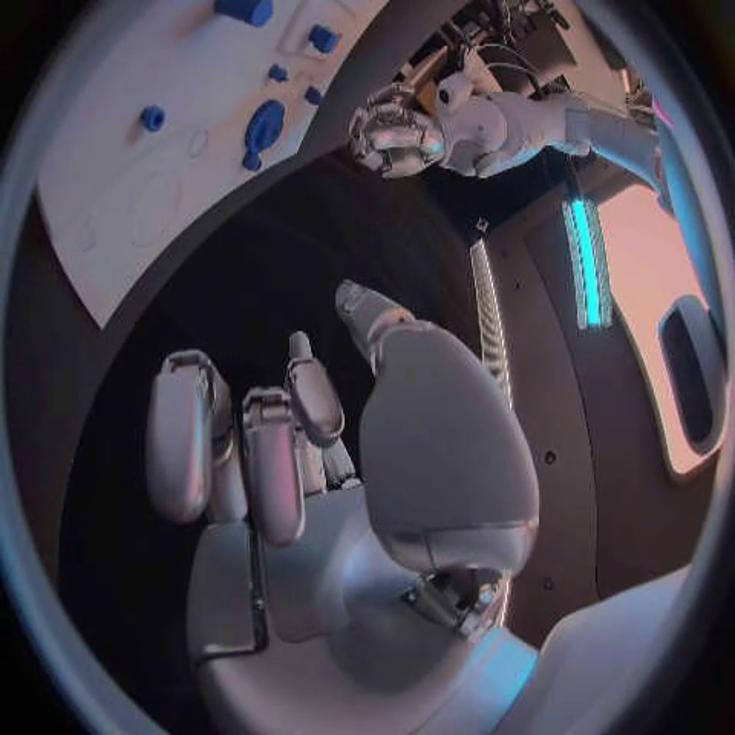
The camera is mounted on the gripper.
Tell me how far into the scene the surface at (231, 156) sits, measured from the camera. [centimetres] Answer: Estimated at 16 cm.
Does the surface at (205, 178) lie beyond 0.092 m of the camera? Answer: yes
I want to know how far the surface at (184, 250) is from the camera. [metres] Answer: Around 0.20 m.
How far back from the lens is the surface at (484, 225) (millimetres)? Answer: 2534 mm or so.
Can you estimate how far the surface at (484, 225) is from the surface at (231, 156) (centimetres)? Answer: That's roughly 346 cm.
